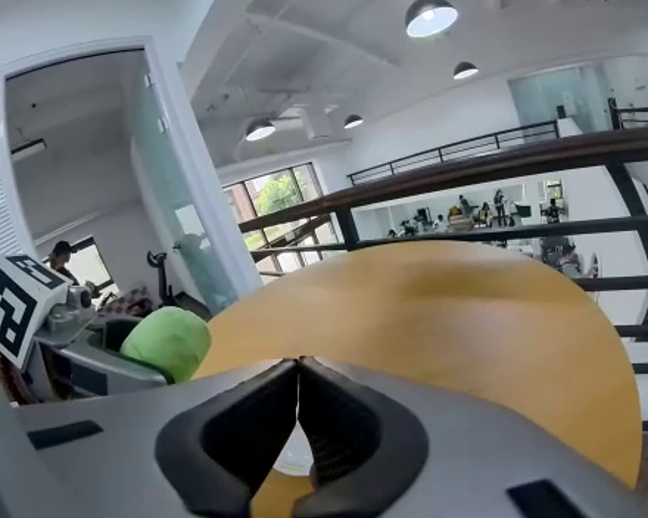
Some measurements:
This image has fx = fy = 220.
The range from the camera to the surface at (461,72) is one hundred thirty inches.
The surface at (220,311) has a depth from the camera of sixty-nine inches.
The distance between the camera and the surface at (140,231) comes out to one hundred twenty-three inches.
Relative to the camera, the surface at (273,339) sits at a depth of twenty inches.
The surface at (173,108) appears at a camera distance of thirty-nine inches.
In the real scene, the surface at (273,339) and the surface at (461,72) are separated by two hundred twenty-two inches, point to point.
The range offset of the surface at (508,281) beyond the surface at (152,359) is ten inches.
